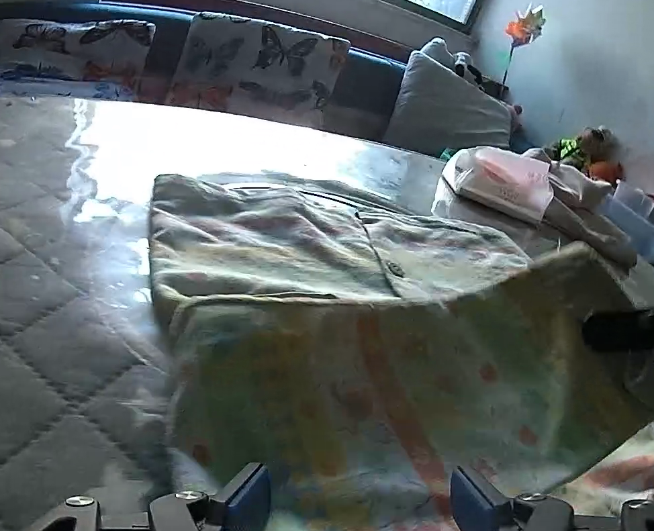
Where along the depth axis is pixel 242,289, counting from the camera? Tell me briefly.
Seen from the camera, pixel 242,289 lies at a depth of 268 mm.
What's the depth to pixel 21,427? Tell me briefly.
The camera sees pixel 21,427 at a depth of 155 mm.
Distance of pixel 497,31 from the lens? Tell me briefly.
From the lens, pixel 497,31 is about 2639 mm away.
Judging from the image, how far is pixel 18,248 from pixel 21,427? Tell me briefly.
The distance from pixel 18,248 to pixel 21,427 is 133 mm.
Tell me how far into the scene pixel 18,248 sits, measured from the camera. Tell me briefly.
From where the picture was taken, pixel 18,248 is about 249 mm away.
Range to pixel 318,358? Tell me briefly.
The estimated depth of pixel 318,358 from the camera is 178 mm.
